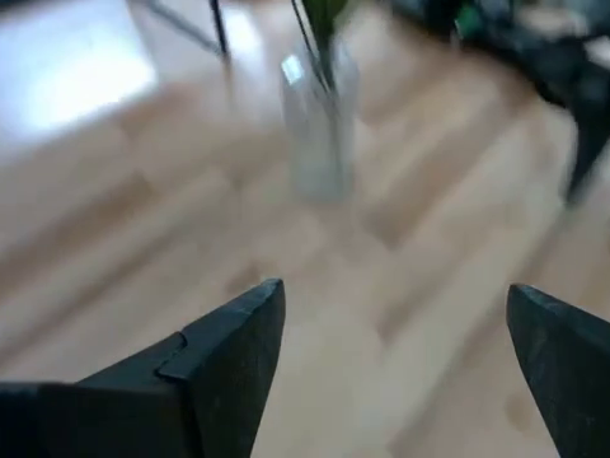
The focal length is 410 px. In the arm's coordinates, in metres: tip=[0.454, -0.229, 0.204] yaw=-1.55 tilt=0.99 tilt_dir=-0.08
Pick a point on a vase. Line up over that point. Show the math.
Vase: pixel (318, 107)
Going straight down, the gripper lands at: (337, 441)
Gap right in the image ≈ -0.030 m
Gap up in the image ≈ 0.187 m
Image right, in the arm's axes = (cos(yaw), sin(yaw)) = (cos(-1.55), sin(-1.55)) = (0.021, -1.000)
Image up, in the arm's axes = (-sin(yaw), cos(yaw)) = (1.000, 0.021)
Move = gap right · image right + gap up · image up = -0.030 · (0.021, -1.000) + 0.187 · (1.000, 0.021) = (0.186, 0.034) m
New position = tip + move = (0.454, -0.229) + (0.186, 0.034) = (0.640, -0.195) m
Length of the move = √(0.186² + 0.034²) = 0.189 m
Lined up before the move (within 0.02 m)? 0.189 ≥ 0.02, so no
